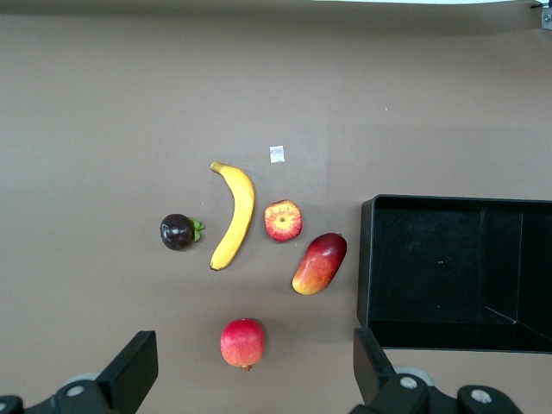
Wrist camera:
distance from the point at (323, 244) to the point at (532, 72) in centimetres? Roughly is fine.
50

how far apart the point at (478, 400) and the point at (125, 221)
[centimetres] Roughly is fine.
61

how far away is the point at (70, 119) from the point at (361, 402)
[centimetres] Roughly is fine.
75

How far from the camera would you say the point at (323, 244) is in centimetres? Roughly is fine.
56

The point at (125, 221) — depth in centimetres? Roughly is fine.
61

What's the distance from my viewpoint to the point at (532, 72) in centimetres? Roughly is fine.
60

Need depth of the point at (194, 69) from the camera. [centimetres] Roughly is fine.
60

The point at (478, 400) or the point at (361, 402), which one's closer?
point at (478, 400)

